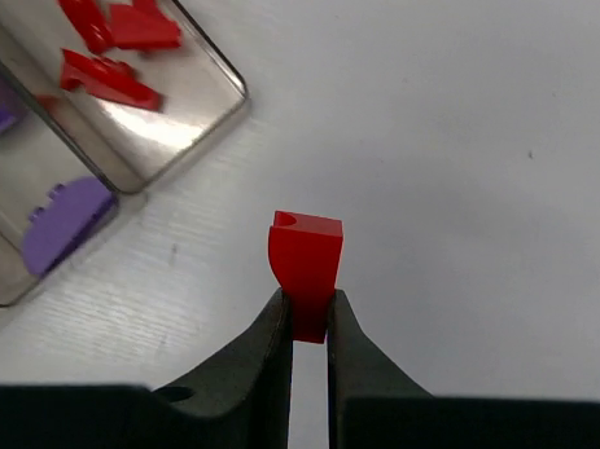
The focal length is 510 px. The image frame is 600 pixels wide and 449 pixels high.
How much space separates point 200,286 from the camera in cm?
30.3

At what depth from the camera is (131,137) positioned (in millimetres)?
290

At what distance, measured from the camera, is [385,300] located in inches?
12.20

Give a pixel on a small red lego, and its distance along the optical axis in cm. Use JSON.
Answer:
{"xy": [306, 260], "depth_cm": 13.5}

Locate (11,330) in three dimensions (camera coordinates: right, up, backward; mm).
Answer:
(-166, -61, -300)

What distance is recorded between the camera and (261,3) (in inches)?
11.23

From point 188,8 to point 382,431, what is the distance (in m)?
0.292

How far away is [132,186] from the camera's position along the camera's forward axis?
29.4 centimetres

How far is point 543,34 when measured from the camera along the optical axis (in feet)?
0.962

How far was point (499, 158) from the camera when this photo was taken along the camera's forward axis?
30.3 cm

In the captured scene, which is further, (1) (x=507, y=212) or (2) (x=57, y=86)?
(1) (x=507, y=212)

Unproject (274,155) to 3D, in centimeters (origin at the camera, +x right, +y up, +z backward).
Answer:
(-1.5, 4.0, -29.6)

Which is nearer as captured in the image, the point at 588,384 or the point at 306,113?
the point at 306,113

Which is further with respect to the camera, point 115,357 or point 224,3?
point 115,357

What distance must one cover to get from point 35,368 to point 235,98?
196 millimetres

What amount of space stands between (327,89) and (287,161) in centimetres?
4.7

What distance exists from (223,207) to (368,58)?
12.0 centimetres

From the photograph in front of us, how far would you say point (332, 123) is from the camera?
0.969 feet
